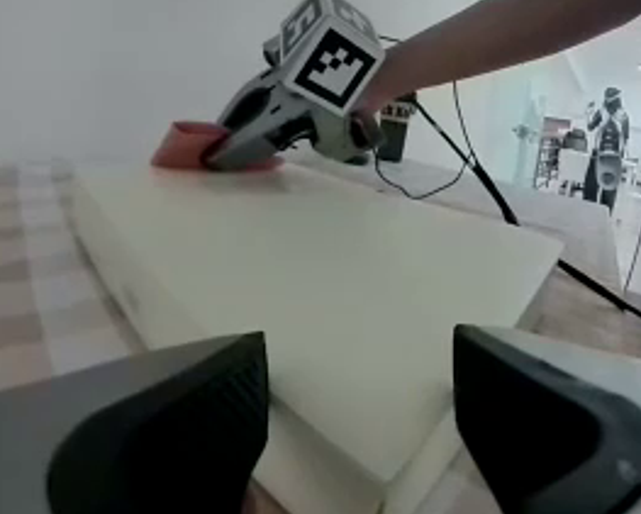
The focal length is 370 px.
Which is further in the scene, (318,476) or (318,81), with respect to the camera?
(318,81)

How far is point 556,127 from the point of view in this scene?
7.958 ft

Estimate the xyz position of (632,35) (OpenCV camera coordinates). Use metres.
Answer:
(2.489, -1.605, 1.927)

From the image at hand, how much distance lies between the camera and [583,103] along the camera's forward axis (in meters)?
2.38

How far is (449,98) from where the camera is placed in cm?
126.8

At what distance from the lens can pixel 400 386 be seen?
0.11 meters

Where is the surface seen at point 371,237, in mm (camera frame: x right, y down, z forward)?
(26, -9, 186)

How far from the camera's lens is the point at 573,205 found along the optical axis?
66.6 centimetres

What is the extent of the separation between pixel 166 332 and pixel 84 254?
0.630 feet

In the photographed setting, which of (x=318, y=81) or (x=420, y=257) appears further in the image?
(x=318, y=81)

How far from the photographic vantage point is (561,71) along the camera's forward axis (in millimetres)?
2359

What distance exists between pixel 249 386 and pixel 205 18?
2.066 ft

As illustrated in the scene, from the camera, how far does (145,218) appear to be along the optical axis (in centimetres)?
18.5

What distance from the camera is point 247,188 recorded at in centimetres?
30.6

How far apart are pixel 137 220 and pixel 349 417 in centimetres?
13.8

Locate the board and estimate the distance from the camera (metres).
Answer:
[293,281], 0.149 metres

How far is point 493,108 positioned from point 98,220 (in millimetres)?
1810
